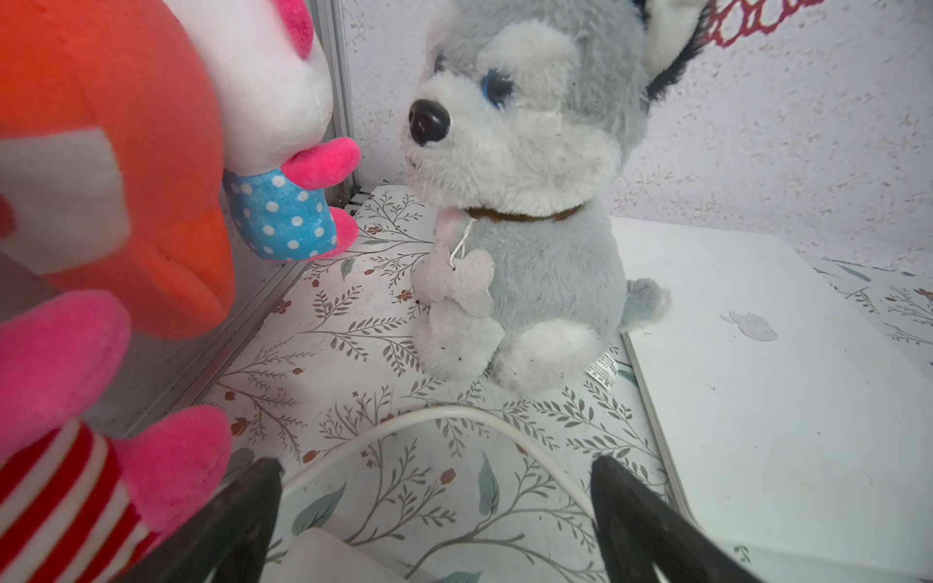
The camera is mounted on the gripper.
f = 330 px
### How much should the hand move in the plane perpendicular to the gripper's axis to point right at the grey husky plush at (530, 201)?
Right 3.9 cm / up 5.4 cm

